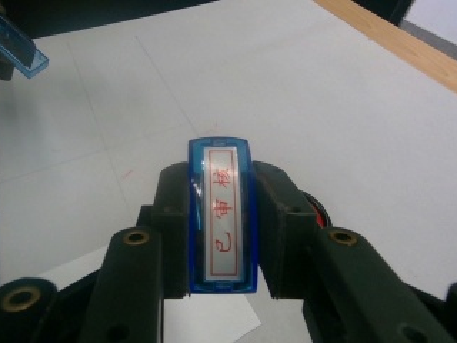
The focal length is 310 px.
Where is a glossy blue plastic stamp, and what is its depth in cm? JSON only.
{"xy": [223, 230], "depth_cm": 8.5}
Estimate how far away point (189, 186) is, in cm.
8.9
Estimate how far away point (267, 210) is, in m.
0.082
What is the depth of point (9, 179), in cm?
29.4
